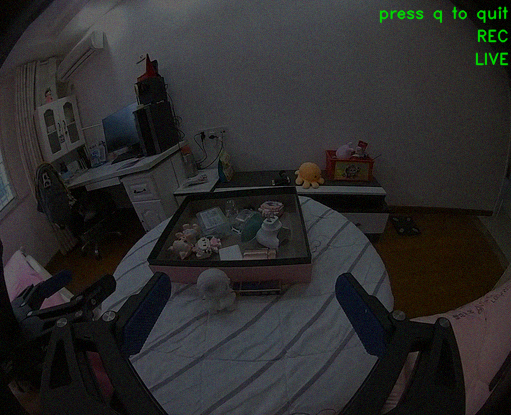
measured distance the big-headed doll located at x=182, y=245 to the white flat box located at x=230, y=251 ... 4 inches
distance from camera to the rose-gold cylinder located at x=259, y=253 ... 12 inches
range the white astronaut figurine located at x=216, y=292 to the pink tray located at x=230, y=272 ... 2 inches
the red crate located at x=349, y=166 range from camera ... 46 inches
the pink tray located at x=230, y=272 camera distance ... 12 inches
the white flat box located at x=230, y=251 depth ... 14 inches
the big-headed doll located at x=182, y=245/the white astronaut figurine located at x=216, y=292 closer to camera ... the white astronaut figurine
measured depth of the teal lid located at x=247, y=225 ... 15 inches
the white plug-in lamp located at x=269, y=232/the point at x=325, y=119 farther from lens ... the point at x=325, y=119
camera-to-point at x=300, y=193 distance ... 47 inches
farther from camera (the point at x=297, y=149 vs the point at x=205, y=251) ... the point at x=297, y=149
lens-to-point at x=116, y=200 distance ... 79 inches
